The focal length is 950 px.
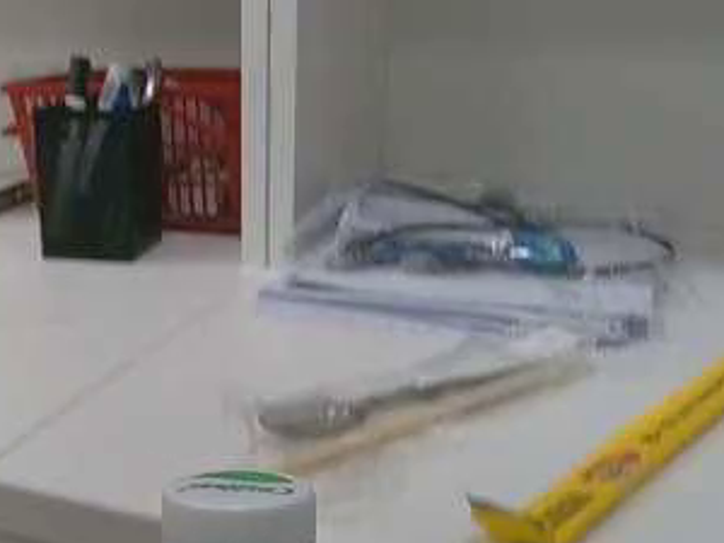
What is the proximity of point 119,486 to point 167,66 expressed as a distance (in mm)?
625

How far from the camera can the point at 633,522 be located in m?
0.354

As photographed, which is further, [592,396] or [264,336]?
[264,336]

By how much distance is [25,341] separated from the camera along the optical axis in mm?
507

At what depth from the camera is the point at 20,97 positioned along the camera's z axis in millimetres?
757

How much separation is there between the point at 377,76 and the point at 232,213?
0.593 ft

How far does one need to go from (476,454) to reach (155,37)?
24.98 inches

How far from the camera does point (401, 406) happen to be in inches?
17.22

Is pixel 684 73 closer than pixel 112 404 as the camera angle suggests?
No

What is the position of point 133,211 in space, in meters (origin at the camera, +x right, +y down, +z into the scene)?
(-0.163, -0.044, 0.670)

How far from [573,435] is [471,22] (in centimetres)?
49.6

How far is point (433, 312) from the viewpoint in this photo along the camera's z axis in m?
0.560

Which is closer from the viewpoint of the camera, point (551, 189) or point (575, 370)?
point (575, 370)

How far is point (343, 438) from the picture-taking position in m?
0.402

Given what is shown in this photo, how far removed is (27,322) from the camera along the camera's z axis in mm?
539

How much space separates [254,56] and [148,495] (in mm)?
366

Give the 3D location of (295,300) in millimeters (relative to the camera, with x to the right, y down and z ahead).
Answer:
(-41, 18, 583)

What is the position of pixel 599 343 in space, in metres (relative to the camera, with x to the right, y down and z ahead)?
(0.124, 0.040, 0.535)

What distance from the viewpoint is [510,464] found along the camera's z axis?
393 mm

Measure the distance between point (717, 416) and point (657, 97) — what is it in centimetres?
42.5

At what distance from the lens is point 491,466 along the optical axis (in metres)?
0.390

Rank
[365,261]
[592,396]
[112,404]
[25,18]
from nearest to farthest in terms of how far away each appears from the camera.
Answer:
[112,404] → [592,396] → [365,261] → [25,18]

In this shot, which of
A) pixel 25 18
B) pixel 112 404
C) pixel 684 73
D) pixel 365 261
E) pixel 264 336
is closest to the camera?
pixel 112 404
